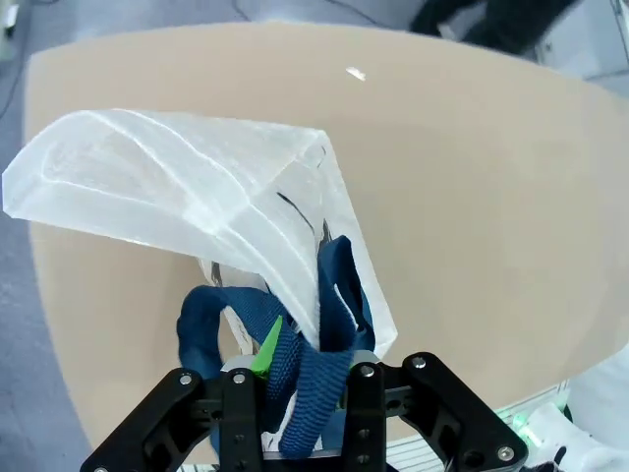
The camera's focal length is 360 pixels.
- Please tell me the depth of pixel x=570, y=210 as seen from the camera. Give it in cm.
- It's roughly 50.3 centimeters from the lens.
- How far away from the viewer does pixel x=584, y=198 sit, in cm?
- That's 50.8 centimeters.
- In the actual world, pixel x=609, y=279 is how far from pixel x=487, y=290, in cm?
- It comes to 36.5 centimeters.
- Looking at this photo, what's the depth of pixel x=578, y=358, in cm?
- 57.1 centimeters from the camera.
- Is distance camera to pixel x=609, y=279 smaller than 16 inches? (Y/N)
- N
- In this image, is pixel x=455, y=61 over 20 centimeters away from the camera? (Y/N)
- Y
